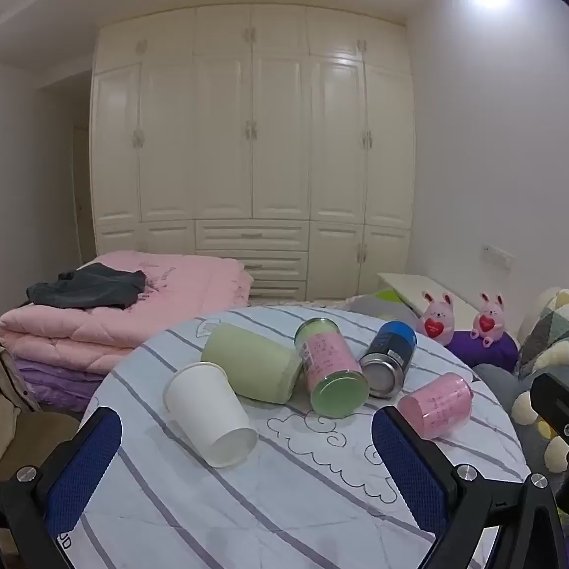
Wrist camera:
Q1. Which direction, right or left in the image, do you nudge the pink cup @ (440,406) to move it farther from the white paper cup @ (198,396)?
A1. right

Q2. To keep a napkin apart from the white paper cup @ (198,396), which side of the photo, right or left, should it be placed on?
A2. right

